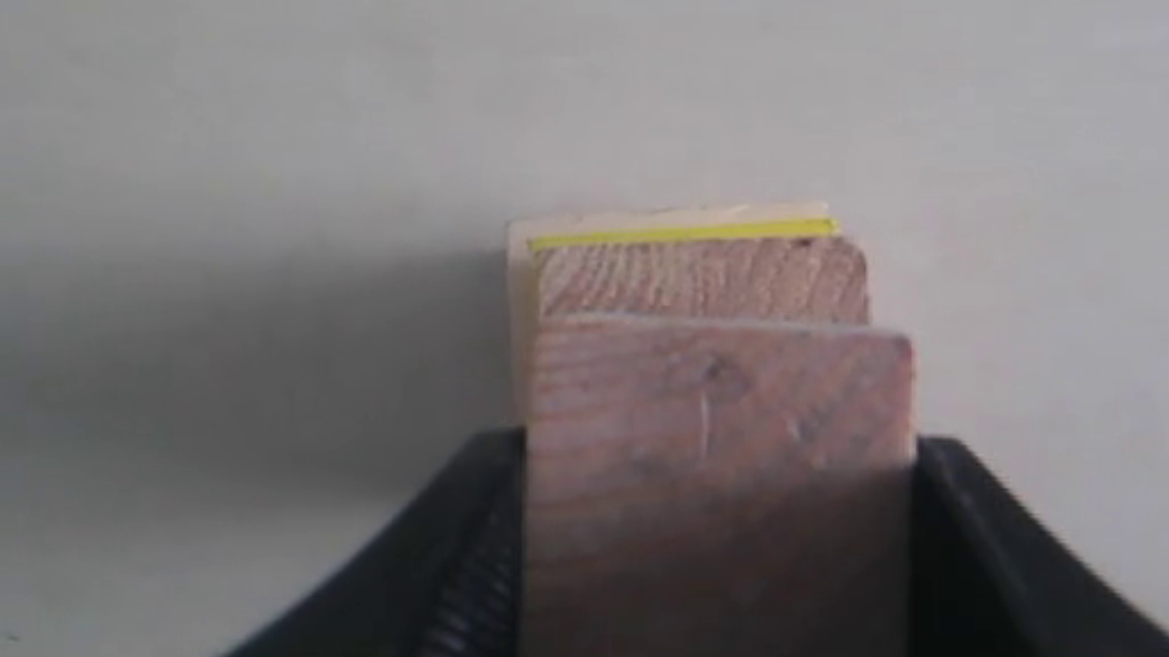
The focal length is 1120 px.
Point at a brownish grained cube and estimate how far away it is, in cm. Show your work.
Location: (716, 525)
Endpoints: (527, 515), (905, 529)
Apparent size = √((905 - 527)² + (529 - 515)²) = 378 px
True size ≈ 3.6 cm
Distance = focal length · true size / apparent size = 1120 · 3.6 / 378 = 10.7 cm
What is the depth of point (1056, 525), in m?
0.35
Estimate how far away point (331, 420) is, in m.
0.34
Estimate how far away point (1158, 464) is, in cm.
35.0
